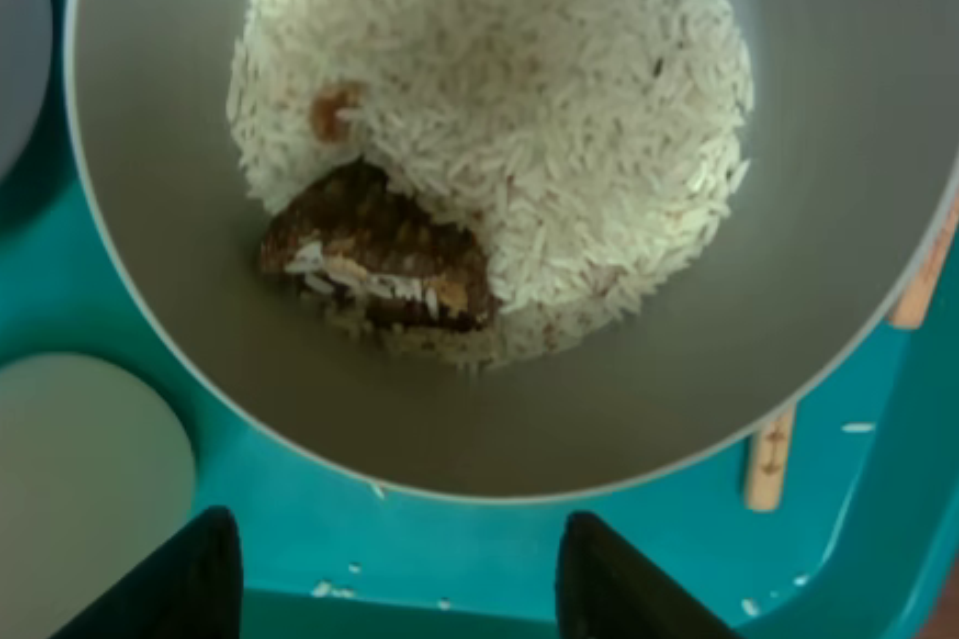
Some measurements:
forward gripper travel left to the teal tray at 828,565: 5.8 cm
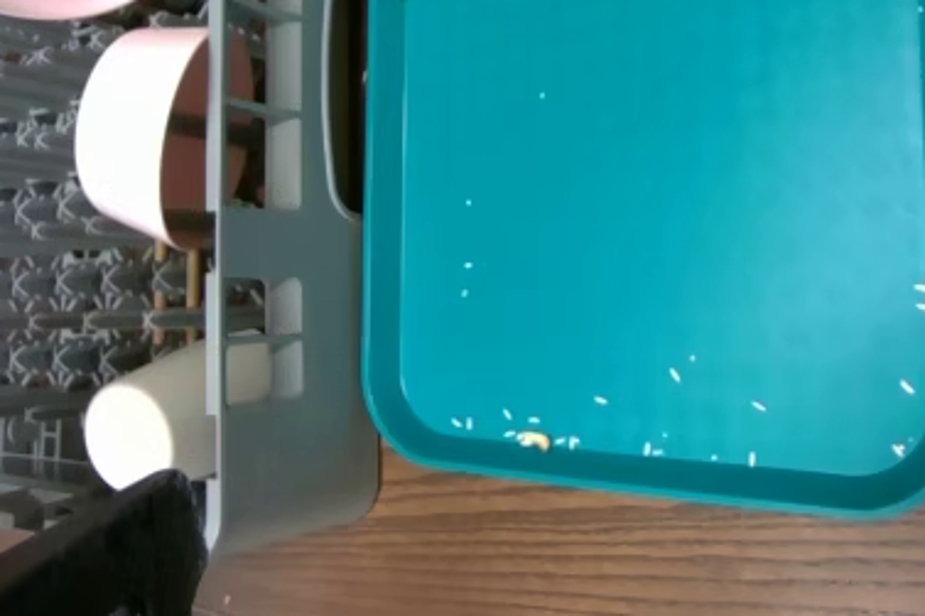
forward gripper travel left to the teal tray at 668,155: 28.6 cm
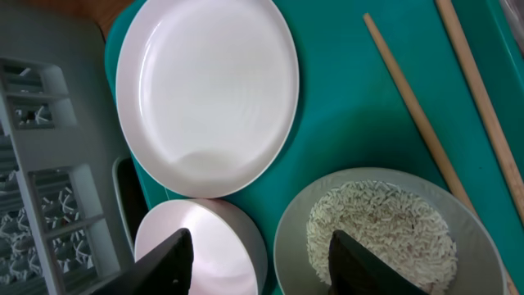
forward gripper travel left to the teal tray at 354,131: 11.0 cm
